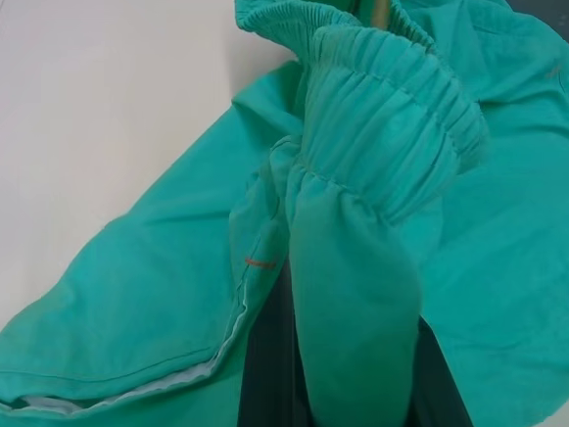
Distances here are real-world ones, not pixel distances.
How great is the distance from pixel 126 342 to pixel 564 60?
0.232m

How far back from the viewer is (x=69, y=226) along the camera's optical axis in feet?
0.704

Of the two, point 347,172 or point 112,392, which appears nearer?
point 347,172

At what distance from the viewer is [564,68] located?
0.597 feet

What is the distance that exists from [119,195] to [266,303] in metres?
0.179

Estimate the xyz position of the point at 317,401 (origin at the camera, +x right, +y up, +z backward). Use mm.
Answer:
(5, -29, -58)

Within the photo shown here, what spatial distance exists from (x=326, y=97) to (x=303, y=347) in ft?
0.136

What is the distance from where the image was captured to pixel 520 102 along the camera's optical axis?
0.181 meters

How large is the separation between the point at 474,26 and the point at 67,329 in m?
0.231

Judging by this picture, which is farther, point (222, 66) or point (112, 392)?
point (222, 66)

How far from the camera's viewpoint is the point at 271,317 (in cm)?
6.4

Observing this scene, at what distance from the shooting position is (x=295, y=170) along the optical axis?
7.0 cm

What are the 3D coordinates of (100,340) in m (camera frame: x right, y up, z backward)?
(-0.067, -0.046, -0.140)

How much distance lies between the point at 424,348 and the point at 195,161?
0.142 metres

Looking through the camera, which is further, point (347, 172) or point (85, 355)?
point (85, 355)

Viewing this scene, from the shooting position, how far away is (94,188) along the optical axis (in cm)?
22.6

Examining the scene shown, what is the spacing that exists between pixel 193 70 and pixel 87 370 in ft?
0.669

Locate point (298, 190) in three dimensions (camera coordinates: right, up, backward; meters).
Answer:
(0.002, 0.004, -0.066)

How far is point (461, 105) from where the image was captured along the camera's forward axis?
0.197 feet

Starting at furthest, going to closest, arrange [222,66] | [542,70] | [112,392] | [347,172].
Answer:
[222,66] → [542,70] → [112,392] → [347,172]

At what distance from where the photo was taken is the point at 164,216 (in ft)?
0.541

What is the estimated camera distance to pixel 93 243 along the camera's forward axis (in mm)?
167

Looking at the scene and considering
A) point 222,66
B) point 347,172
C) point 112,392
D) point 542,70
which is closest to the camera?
point 347,172
